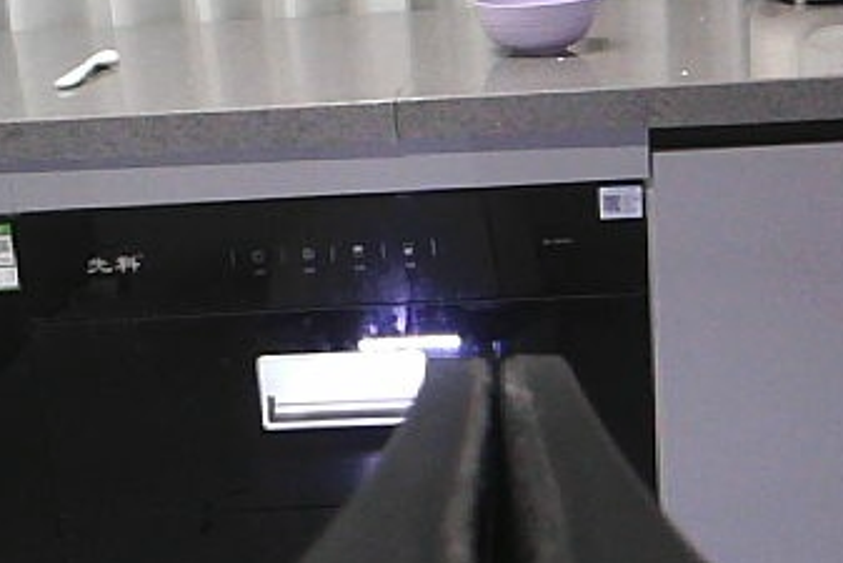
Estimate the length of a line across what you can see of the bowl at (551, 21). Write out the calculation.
True size ≈ 11.3 cm
Opposite edges: (481, 21), (591, 21)
Size in the image = 591 - 481 = 110 px
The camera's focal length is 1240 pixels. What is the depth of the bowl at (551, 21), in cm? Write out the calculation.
Distance = focal length × true size / size in the image = 1240 × 11.3 / 110 = 127.4 cm
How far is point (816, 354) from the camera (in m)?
1.16
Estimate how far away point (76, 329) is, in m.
1.18
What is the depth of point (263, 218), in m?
1.15
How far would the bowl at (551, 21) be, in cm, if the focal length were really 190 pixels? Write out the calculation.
Distance = focal length × true size / size in the image = 190 × 11.3 / 110 = 19.5 cm
